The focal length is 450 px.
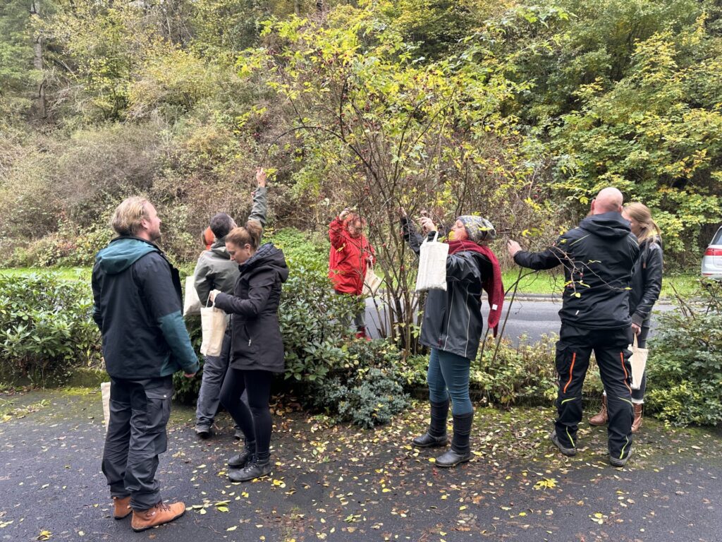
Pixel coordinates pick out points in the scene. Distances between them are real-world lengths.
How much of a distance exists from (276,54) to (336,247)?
206 centimetres

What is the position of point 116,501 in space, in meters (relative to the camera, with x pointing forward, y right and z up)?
(2.85, -1.56, -1.47)

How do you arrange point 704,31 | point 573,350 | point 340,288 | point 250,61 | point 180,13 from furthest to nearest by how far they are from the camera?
point 180,13
point 704,31
point 340,288
point 250,61
point 573,350

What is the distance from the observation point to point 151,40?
69.1 ft

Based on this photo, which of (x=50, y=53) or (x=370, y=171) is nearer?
(x=370, y=171)

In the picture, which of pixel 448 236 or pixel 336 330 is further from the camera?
pixel 336 330

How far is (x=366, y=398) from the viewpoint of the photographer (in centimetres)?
412

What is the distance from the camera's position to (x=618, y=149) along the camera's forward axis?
1278cm

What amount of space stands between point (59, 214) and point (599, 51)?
18861 mm

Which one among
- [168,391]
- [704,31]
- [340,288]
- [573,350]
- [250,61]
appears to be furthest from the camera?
[704,31]

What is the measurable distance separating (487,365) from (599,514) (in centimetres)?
186

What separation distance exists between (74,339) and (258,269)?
3.43 meters

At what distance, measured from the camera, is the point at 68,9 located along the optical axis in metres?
23.4

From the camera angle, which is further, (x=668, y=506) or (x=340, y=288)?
(x=340, y=288)

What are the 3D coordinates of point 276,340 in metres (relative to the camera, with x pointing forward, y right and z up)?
(3.15, -0.60, -0.49)

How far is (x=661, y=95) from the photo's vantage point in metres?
12.4

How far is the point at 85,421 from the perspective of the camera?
4.33 metres

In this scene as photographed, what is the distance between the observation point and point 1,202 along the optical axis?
618 inches

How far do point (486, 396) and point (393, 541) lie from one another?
212 centimetres

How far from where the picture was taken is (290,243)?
13.0 metres

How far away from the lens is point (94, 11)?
22.4 meters

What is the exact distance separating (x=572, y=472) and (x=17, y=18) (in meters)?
33.1

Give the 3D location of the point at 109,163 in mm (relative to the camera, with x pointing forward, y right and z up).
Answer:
(16016, -8995, 3848)
